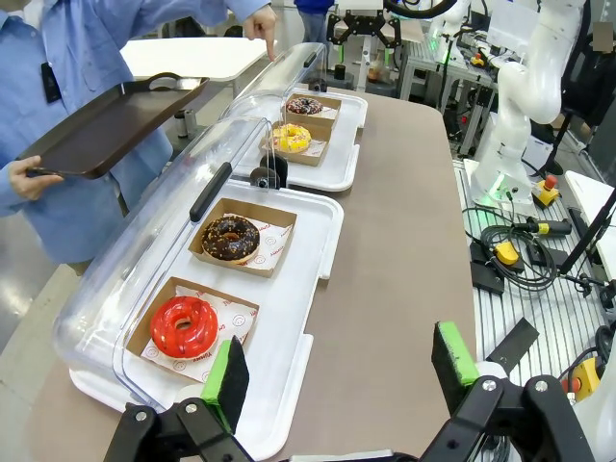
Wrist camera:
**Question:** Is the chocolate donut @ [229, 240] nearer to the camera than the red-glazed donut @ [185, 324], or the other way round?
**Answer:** The nearer one is the red-glazed donut.

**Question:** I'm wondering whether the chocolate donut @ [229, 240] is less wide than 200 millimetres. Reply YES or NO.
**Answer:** YES

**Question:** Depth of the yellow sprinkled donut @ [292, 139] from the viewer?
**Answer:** The depth is 794 millimetres.

